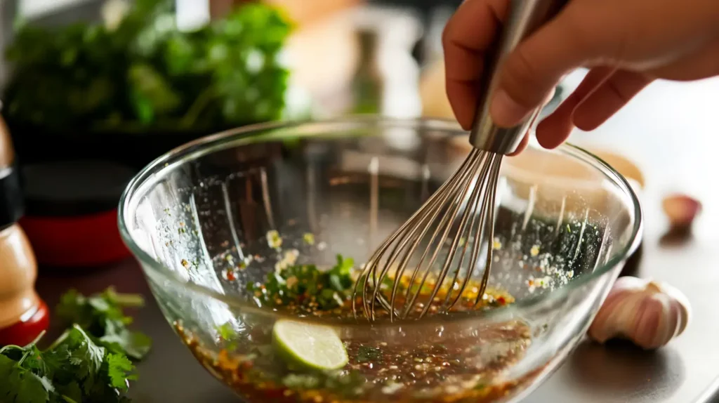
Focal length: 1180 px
### Does the whisk wire at [449, 223] have a width larger than 1 inch?
yes

### please estimate depth for the lime wedge
18.9 inches from the camera.

